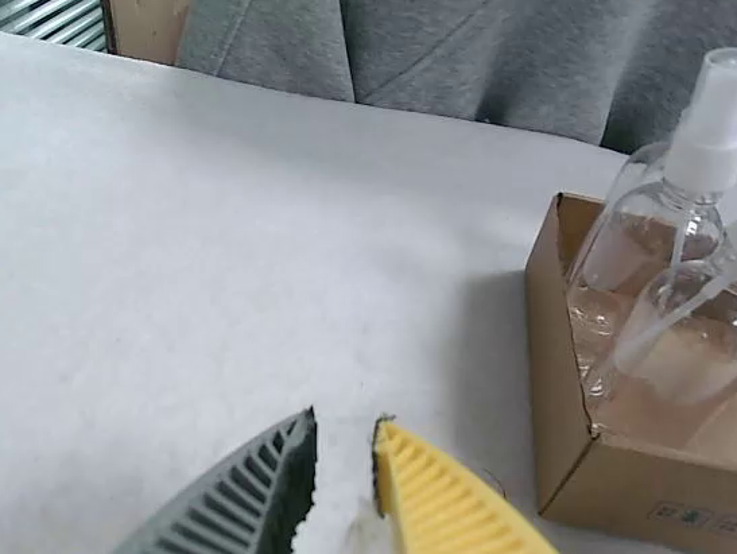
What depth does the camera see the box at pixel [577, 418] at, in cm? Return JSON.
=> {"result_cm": 20}
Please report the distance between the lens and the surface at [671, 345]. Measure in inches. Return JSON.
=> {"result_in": 7}
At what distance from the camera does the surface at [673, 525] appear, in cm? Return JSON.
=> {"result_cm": 20}
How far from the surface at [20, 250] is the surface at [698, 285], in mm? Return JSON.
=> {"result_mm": 266}
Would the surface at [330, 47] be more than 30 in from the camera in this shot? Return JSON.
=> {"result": false}
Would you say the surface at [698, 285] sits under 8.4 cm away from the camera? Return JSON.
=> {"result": false}
